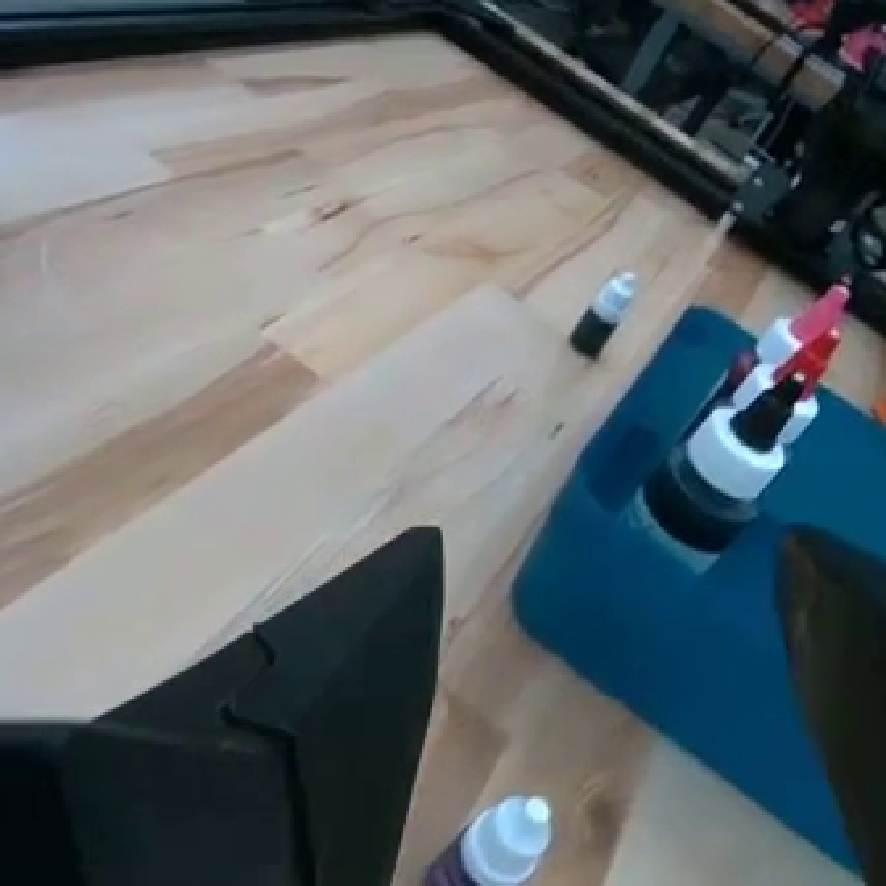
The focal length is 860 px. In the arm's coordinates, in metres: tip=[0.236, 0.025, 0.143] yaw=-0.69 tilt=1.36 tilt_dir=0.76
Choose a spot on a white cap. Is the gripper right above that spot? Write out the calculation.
White cap: at (507, 842)
Spot straight below the gripper: below the image
Gap right in the image ≈ 0.040 m
Gap up in the image ≈ 0.028 m
Image right, in the arm's axes = (cos(yaw), sin(yaw)) = (cos(-0.69), sin(-0.69)) = (0.771, -0.637)
Image up, in the arm's axes = (-sin(yaw), cos(yaw)) = (0.637, 0.771)
Move = gap right × image right + gap up × image up = 0.040 × (0.771, -0.637) + 0.028 × (0.637, 0.771) = (0.049, -0.004) m
Target = tip + move = (0.236, 0.025) + (0.049, -0.004) = (0.285, 0.021) m
Length of the move = √(0.049² + (-0.004)²) = 0.049 m
Lined up (within 0.02 m)? 0.049 ≥ 0.02, so no
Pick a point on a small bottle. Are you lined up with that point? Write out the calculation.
Small bottle: at (594, 328)
Spot straight below the gripper: below the image
Gap right in the image ≈ 0.082 m
Gap up in the image ≈ 0.320 m
Image right, in the arm's axes = (cos(yaw), sin(yaw)) = (cos(-0.69), sin(-0.69)) = (0.771, -0.637)
Image up, in the arm's axes = (-sin(yaw), cos(yaw)) = (0.637, 0.771)
Move = gap right × image right + gap up × image up = 0.082 × (0.771, -0.637) + 0.320 × (0.637, 0.771) = (0.267, 0.194) m
Target = tip + move = (0.236, 0.025) + (0.267, 0.194) = (0.503, 0.219) m
Length of the move = √(0.267² + 0.194²) = 0.330 m
Lined up (within 0.02 m)? 0.330 ≥ 0.02, so no
